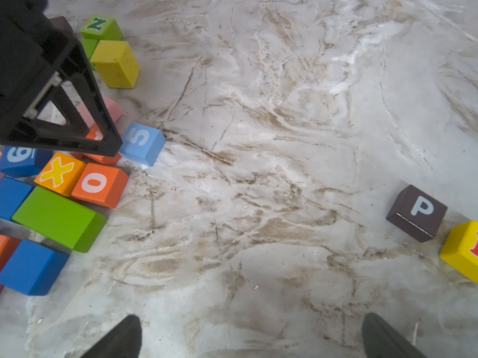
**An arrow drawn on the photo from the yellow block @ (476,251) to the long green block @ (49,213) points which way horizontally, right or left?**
Left

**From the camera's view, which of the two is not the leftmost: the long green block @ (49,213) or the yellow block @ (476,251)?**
The yellow block

